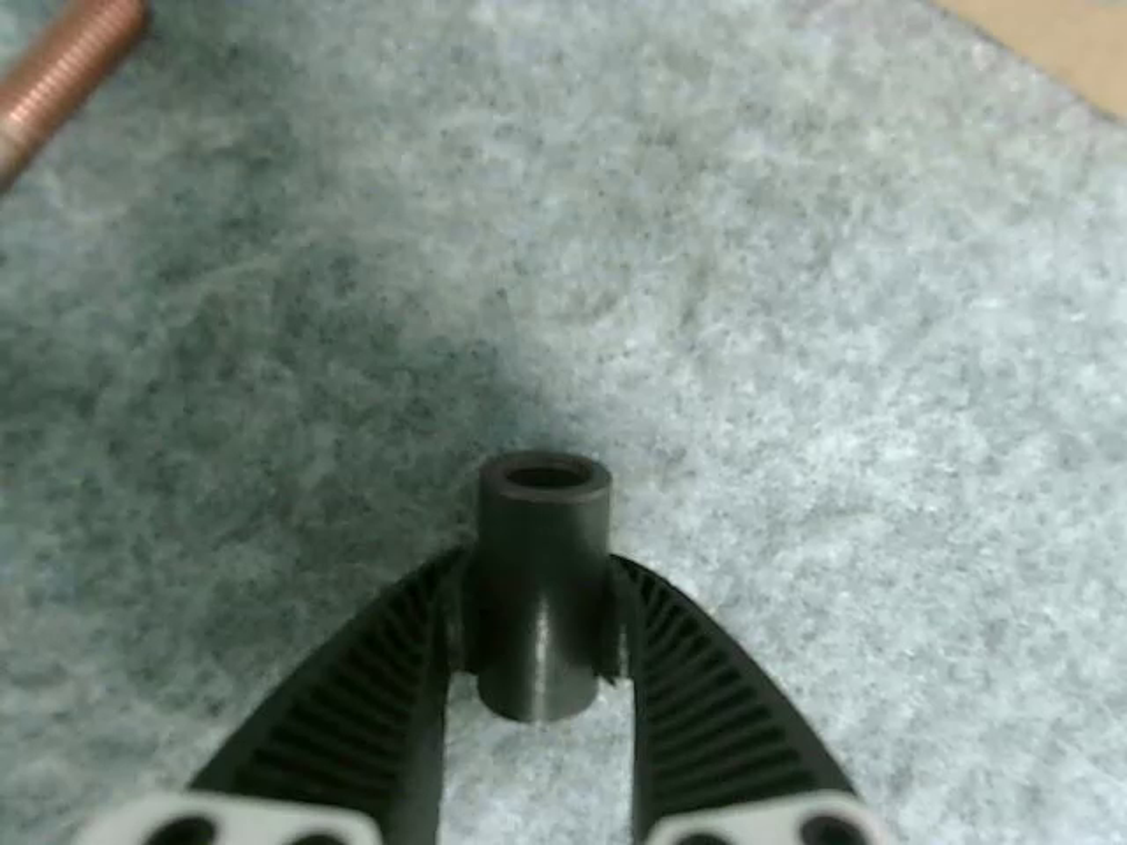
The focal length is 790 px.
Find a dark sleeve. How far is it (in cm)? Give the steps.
Pixel: (548, 518)
Opposite edges: (542, 451), (542, 720)
Span in the image = 720 - 451 = 269 px
Real span: about 3.7 cm
Depth = focal length * real span / span in the image = 790 * 3.7 / 269 = 10.9 cm
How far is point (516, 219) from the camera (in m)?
0.133
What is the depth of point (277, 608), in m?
0.118
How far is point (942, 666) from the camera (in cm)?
14.3
